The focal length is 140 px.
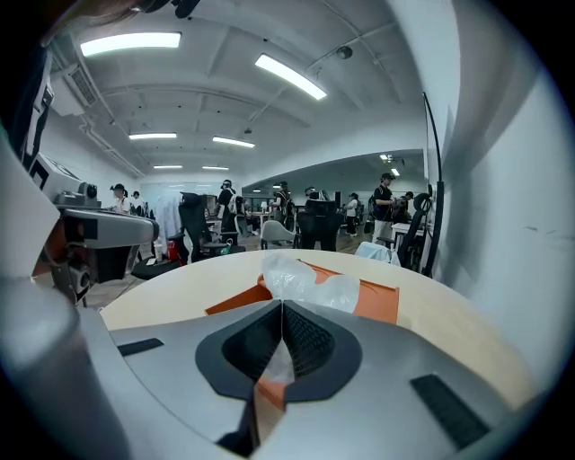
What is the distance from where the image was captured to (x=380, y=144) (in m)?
2.07

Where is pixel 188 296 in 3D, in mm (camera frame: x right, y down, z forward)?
(-267, 178, 303)

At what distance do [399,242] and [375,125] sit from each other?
2329mm

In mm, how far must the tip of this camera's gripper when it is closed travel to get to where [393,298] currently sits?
229

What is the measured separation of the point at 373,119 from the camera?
78.78 inches

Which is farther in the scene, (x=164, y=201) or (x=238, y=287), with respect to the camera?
(x=164, y=201)

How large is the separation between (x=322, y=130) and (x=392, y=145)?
1.84 m

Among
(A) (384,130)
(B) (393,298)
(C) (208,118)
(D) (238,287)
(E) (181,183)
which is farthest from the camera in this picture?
(E) (181,183)

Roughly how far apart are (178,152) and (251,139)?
3360 mm

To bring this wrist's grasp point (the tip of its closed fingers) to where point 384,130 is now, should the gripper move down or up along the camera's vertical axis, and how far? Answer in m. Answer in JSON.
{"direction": "up", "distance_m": 2.027}

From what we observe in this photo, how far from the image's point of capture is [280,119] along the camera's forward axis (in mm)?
3127

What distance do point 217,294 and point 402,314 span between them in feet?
1.57

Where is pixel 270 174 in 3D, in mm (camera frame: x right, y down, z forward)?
(-582, -2229, 5000)

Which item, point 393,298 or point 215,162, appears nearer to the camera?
point 393,298

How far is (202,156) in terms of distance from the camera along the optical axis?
4.87 metres

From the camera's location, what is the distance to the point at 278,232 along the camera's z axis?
1739mm

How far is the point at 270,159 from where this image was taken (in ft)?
15.89

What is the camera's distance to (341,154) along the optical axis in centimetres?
276.5

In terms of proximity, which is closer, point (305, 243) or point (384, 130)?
point (305, 243)

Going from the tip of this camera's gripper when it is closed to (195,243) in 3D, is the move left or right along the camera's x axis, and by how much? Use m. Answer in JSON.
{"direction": "left", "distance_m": 0.903}

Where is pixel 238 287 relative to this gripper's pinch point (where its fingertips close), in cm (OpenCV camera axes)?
(-13.3, 11.3, 26.6)

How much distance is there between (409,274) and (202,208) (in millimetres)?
1930

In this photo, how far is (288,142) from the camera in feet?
13.10

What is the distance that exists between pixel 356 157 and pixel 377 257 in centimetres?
258.5

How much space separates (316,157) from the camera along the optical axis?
3.33 meters

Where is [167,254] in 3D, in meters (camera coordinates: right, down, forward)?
(-1.320, 0.252, 1.218)

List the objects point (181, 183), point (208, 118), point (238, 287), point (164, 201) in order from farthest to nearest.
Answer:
point (181, 183) → point (208, 118) → point (164, 201) → point (238, 287)
